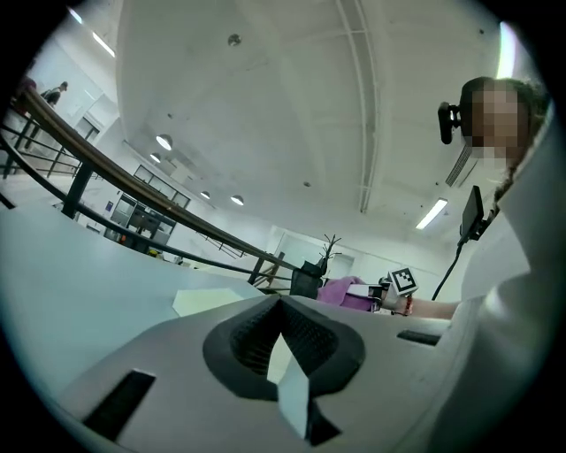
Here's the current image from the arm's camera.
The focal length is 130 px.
Input: Along the viewing direction, how far away is the point at [208, 299], in m? Return JSON.
Output: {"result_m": 0.38}
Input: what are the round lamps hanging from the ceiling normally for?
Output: lighting up the room
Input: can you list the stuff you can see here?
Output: dark gripper jaws, a pale tabletop, a railing, ceiling lights, a person wearing a head-mounted device, a cube with a black and white marker, and something purple.
Input: Measure the spot at pixel [235, 295] to the spot at pixel [318, 273], straight line. (Unit: m) Return JSON.
Output: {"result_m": 1.69}
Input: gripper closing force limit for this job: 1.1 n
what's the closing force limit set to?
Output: 1.1 n
Input: The spot at pixel [295, 207] and the point at [208, 299]: distance, in m? Return JSON.
Output: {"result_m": 5.08}
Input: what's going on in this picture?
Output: a fisheye view from a gripper shows its dark jaws over a pale surface in a bright white room, with a person whose face is blurred off to the right.
Input: What's nearer the camera in this picture, the spot at pixel [255, 142] or the spot at pixel [240, 109]? Return JSON.
Output: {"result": "spot at pixel [240, 109]"}
